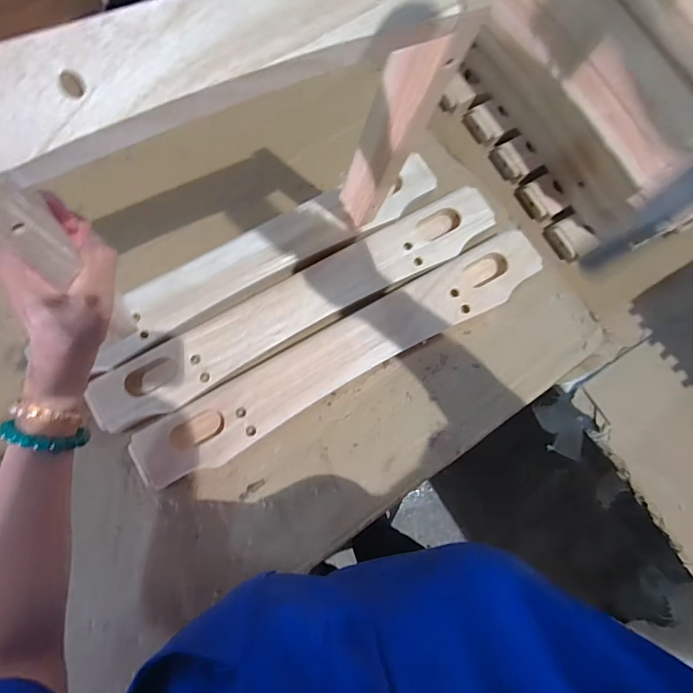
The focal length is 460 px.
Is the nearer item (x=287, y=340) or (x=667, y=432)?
(x=287, y=340)

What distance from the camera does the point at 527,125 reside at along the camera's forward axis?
68.8 centimetres

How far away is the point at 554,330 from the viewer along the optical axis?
0.550 m

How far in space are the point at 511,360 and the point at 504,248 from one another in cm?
13.1

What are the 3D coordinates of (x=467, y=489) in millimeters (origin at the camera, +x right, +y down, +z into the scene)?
(333, 396, 1258)

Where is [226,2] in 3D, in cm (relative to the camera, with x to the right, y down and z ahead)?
(-5.6, -16.0, 21.9)

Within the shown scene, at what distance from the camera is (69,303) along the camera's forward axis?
0.301 m

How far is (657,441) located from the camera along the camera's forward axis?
2.053 feet

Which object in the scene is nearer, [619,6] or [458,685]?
[458,685]

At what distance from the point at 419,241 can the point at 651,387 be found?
0.406 metres

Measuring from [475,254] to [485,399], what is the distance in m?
0.168

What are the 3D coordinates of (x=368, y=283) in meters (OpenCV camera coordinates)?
(0.024, -0.070, 0.515)

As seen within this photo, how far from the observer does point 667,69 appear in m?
0.482

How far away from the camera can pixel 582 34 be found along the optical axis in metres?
0.552

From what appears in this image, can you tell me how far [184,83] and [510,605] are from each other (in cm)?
30.9

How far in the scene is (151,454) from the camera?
45.2 cm

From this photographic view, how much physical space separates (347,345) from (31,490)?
12.15 inches

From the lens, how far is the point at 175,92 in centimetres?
21.7

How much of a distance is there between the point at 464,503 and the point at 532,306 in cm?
85.0

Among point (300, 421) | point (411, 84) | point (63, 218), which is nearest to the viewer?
point (63, 218)

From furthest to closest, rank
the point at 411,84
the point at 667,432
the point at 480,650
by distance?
the point at 667,432
the point at 411,84
the point at 480,650

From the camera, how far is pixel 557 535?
3.877 ft

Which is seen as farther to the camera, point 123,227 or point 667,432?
point 667,432
